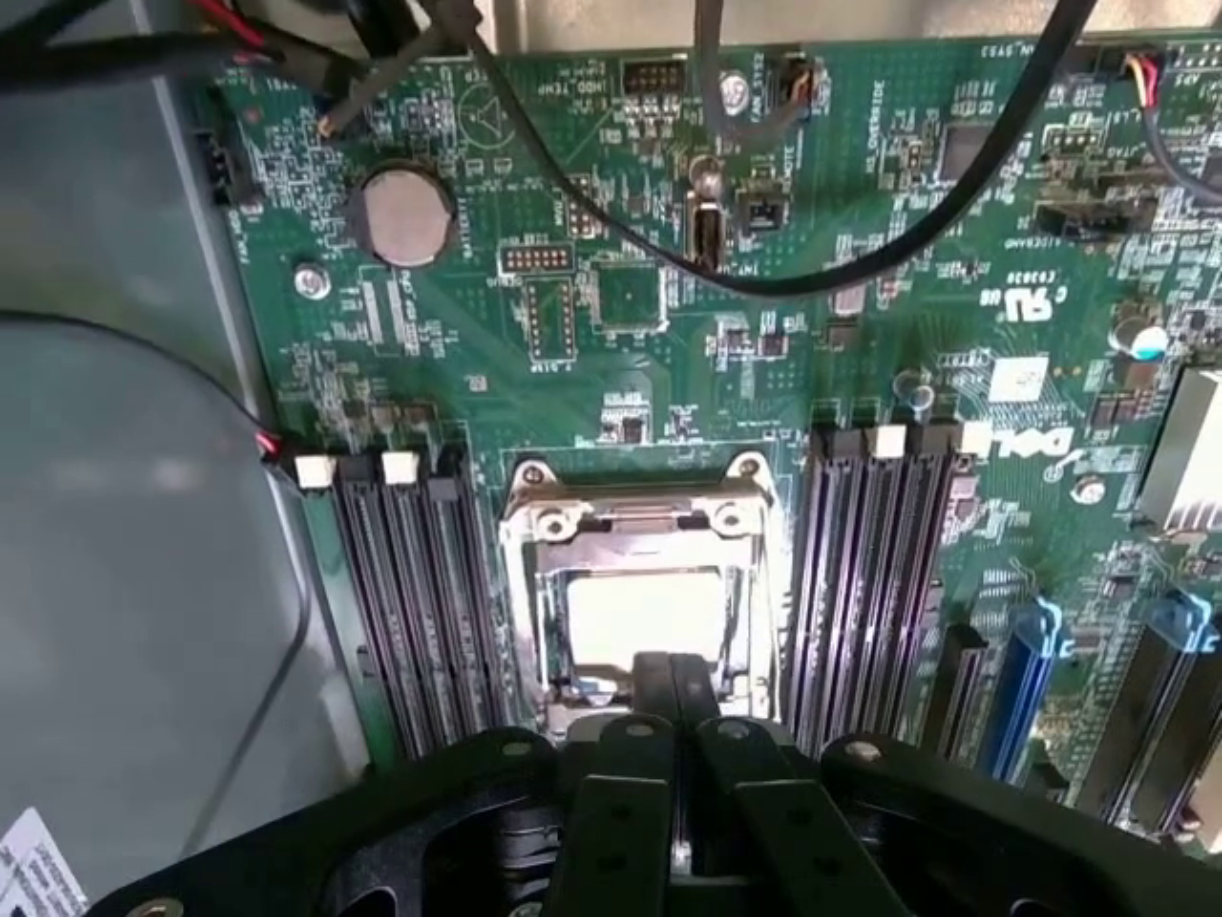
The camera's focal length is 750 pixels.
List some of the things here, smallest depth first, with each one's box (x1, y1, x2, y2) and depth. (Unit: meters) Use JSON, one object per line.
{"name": "black cable", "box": [0, 32, 262, 94], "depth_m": 0.087}
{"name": "black cable", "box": [244, 17, 367, 99], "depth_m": 0.122}
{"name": "black cable", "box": [319, 27, 445, 138], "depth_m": 0.127}
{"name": "black cable", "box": [1140, 105, 1222, 206], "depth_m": 0.141}
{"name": "black cable", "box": [0, 308, 275, 436], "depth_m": 0.156}
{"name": "black cable", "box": [693, 0, 810, 151], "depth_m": 0.158}
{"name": "black cable", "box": [426, 0, 1096, 298], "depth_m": 0.160}
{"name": "green motherboard", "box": [210, 34, 1222, 802], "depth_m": 0.179}
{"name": "silver CPU socket", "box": [500, 451, 785, 734], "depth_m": 0.204}
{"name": "black RAM slot", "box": [787, 424, 959, 751], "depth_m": 0.205}
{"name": "blue expansion slot", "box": [976, 596, 1073, 781], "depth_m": 0.209}
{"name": "black RAM slot", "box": [920, 623, 987, 760], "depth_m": 0.224}
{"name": "black RAM slot", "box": [1075, 627, 1193, 821], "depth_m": 0.225}
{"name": "black RAM slot", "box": [1130, 653, 1222, 833], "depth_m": 0.240}

